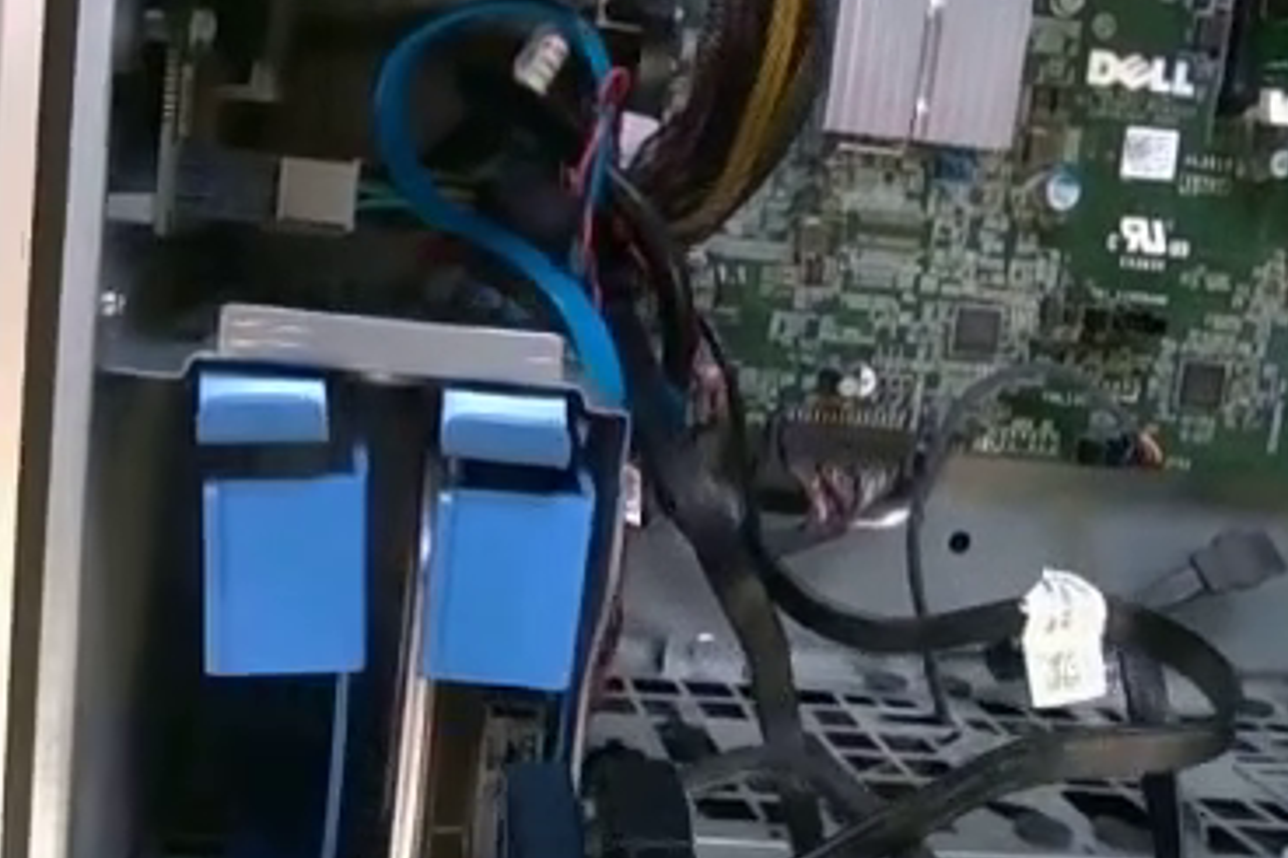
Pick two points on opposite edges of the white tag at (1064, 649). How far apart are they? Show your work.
Actual size ~ 2.1 cm
Edges: (1061, 571), (1067, 704)
Size in the image = sqrt((1067 - 1061)**2 + (704 - 571)**2) = 133 px
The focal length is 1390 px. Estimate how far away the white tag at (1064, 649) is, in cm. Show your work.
Distance from the camera = focal length * actual size / size in the image = 1390 * 2.1 / 133 = 21.9 cm
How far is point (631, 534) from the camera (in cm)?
33.5
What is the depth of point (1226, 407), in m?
0.33
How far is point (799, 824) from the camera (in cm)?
25.0
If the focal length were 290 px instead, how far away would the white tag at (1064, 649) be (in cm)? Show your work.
Distance from the camera = focal length * actual size / size in the image = 290 * 2.1 / 133 = 4.6 cm
